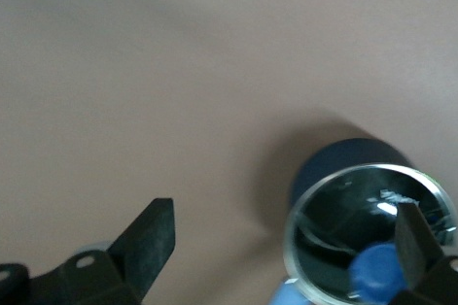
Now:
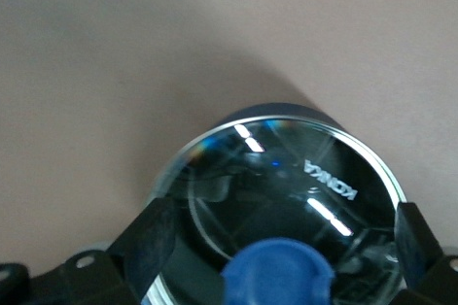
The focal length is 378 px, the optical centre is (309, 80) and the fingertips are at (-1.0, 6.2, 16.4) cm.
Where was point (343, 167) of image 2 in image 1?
[406, 188]
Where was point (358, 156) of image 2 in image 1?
[413, 180]
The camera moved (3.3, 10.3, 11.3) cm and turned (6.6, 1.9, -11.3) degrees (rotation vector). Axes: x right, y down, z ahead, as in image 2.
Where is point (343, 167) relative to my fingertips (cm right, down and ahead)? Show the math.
Match in image 1: (406, 188)
Lens distortion: small
Without the rotation = (406, 188) rotated by (-6.6, -1.9, 11.3) degrees = (369, 252)
Parallax in y = 252 − 167 = 85 px
Pixels from centre = 252 − 80 = 172 px
Depth = (focal length × move down − pixels from centre × move ahead) / parallax = (378 × 10.3 − 172 × 11.3) / 85 = (3893.4 − 1943.6) / 85 = 1949.8 / 85 = 22.9 cm
Right of the camera = (x − centre x) × depth / focal length = (343 − 309) × 22.9 / 378 = 2.1 cm
Down from the camera = (y − centre y) × depth / focal length = (167 − 80) × 22.9 / 378 = 5.3 cm
Offset = (right, down, depth) − fingertips = (2.1, 5.3, 22.9) − (-1.0, 6.2, 16.4) = (3.1, -0.9, 6.5) cm
Between the fingers? no
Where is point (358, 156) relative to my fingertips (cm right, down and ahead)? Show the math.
Match in image 1: (413, 180)
Lens distortion: small
Without the rotation = (413, 180) rotated by (-6.6, -1.9, 11.3) degrees = (377, 245)
Parallax in y = 245 − 156 = 89 px
Pixels from centre = 245 − 80 = 165 px
Depth = (focal length × move down − pixels from centre × move ahead) / parallax = (378 × 10.3 − 165 × 11.3) / 89 = (3893.4 − 1864.5) / 89 = 2028.9 / 89 = 22.8 cm
Right of the camera = (x − centre x) × depth / focal length = (358 − 309) × 22.8 / 378 = 3.0 cm
Down from the camera = (y − centre y) × depth / focal length = (156 − 80) × 22.8 / 378 = 4.6 cm
Offset = (right, down, depth) − fingertips = (3.0, 4.6, 22.8) − (-1.0, 6.2, 16.4) = (4.0, -1.6, 6.4) cm
Between the fingers? no
